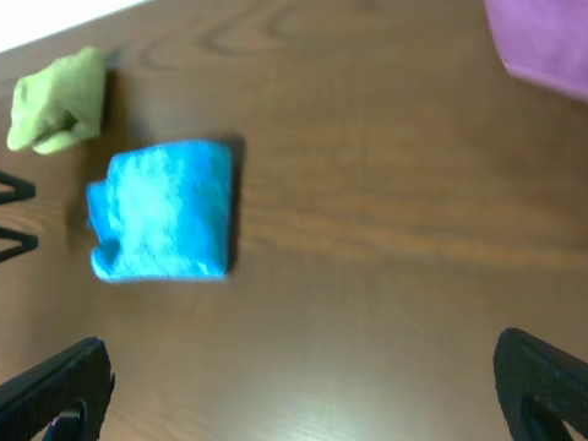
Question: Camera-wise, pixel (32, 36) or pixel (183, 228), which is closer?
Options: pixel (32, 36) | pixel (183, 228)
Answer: pixel (183, 228)

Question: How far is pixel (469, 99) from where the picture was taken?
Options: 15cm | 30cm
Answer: 30cm

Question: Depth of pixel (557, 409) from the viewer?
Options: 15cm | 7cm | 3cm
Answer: 7cm

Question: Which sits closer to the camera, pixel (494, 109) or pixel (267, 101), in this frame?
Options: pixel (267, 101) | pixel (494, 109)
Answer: pixel (494, 109)

